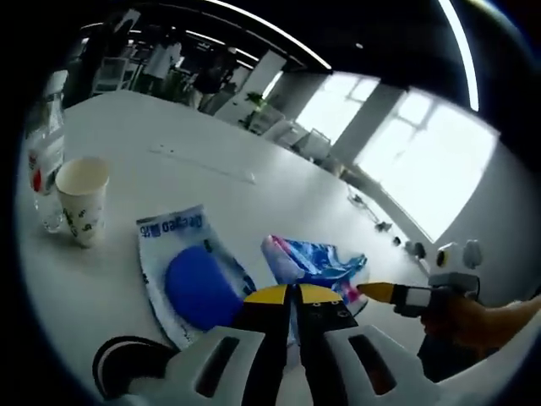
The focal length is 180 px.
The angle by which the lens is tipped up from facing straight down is 63°.
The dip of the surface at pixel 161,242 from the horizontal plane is 4°.
